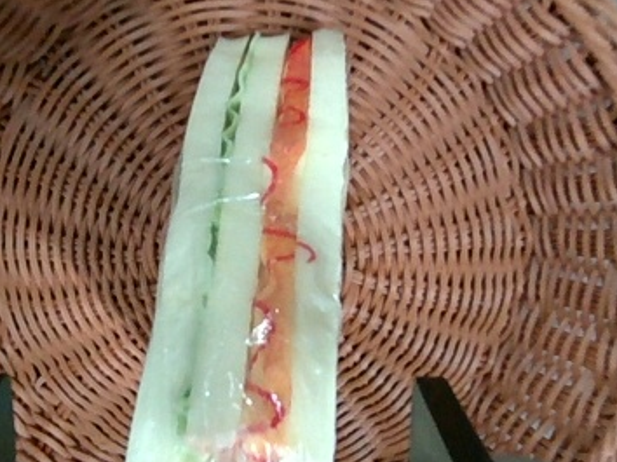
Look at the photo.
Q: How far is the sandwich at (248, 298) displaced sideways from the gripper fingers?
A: 0.7cm right.
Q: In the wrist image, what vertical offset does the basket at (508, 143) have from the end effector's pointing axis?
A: 4.5cm up.
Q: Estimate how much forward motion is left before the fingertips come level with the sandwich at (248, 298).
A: Around 1.5cm.
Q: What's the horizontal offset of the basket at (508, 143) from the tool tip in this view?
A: 10.5cm right.
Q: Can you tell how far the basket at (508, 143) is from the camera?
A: Around 26.0cm.
